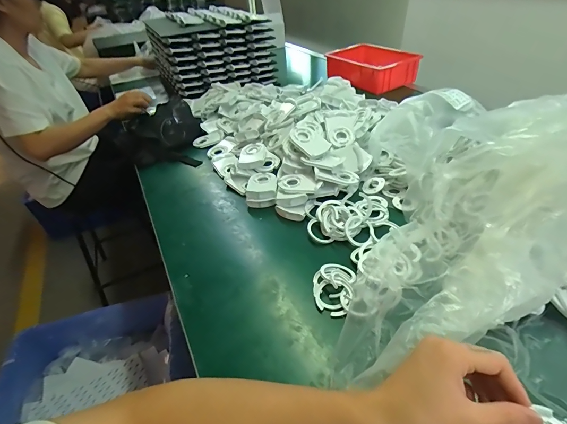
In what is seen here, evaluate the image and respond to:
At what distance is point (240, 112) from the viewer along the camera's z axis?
34.03 inches

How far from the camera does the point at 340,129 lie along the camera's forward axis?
2.087 feet

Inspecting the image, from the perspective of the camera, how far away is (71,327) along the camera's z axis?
43.56 inches

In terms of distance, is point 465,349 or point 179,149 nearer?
point 465,349

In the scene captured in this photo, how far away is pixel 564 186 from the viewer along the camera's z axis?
14.81 inches

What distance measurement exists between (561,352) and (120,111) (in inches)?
44.11

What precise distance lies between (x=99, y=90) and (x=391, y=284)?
110.00 inches

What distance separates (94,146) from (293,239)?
3.091ft

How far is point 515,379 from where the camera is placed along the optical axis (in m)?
0.249

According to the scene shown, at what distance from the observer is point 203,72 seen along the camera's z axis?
1.061 m

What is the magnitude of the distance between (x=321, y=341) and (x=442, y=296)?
14.9 cm

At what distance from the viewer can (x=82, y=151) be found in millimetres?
1007

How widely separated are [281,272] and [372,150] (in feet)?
1.073

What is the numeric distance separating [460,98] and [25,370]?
1.547 m

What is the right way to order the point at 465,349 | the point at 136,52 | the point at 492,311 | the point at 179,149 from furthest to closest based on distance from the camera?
the point at 136,52 → the point at 179,149 → the point at 492,311 → the point at 465,349

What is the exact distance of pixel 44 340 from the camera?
42.32 inches

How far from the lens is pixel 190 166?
74.0 cm

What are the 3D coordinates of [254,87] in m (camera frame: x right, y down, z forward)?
(-0.101, -0.437, 1.071)

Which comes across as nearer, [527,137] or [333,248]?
[527,137]

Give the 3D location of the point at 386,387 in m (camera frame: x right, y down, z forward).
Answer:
(0.087, 0.149, 0.260)

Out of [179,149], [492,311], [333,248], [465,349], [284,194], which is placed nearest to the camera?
[465,349]

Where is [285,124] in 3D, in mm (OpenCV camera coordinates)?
(6, -211, 736)

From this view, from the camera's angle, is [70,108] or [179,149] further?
[70,108]
